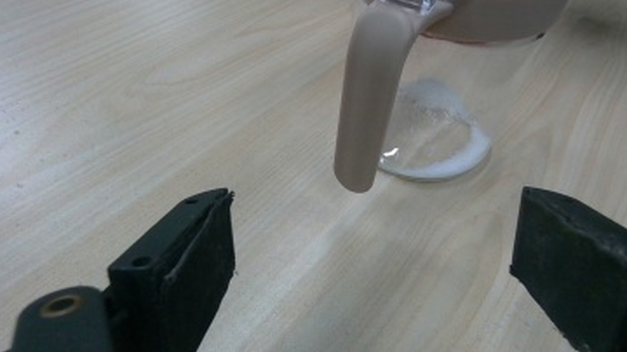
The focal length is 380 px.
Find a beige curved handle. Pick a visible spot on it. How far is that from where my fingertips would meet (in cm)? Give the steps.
Where the fingertips would meet: at (377, 206), depth ≈ 11.4 cm
Beige curved handle: at (389, 27), depth ≈ 10.6 cm
Forward = object depth − fingertip depth = 10.6 − 11.4 = -0.8 cm
Right of the fingertips ≈ 0.3 cm
Down from the fingertips ≈ -5.1 cm
Straight-line distance = √(forward² + right² + down²) = √((-0.8)² + 0.3² + (-5.1)²) = 5.2 cm
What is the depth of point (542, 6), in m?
0.12
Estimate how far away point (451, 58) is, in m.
0.14
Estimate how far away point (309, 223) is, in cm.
16.6
